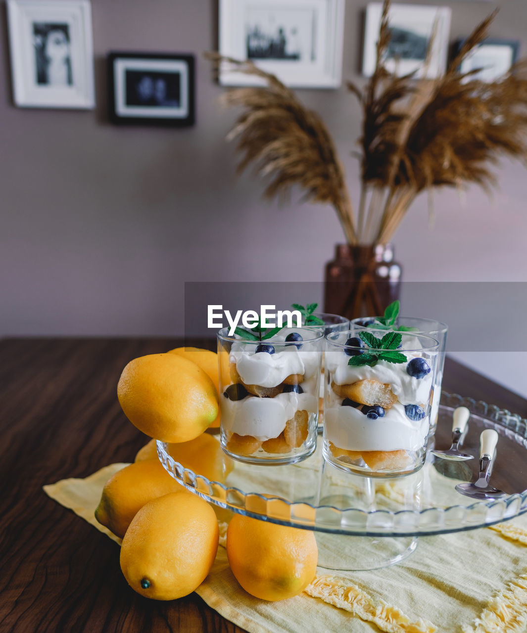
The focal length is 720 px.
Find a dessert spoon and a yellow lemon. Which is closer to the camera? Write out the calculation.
Dessert spoon: pixel (484, 470), depth ~ 55.5 cm
Yellow lemon: pixel (169, 547), depth ~ 46.3 cm
Depths: 46.3 < 55.5
Answer: yellow lemon
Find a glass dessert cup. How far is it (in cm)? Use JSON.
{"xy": [378, 400], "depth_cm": 52.3}
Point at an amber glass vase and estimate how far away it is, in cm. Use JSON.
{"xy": [361, 280], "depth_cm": 104.5}
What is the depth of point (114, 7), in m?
1.207
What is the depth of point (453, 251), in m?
1.345
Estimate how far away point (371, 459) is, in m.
0.529
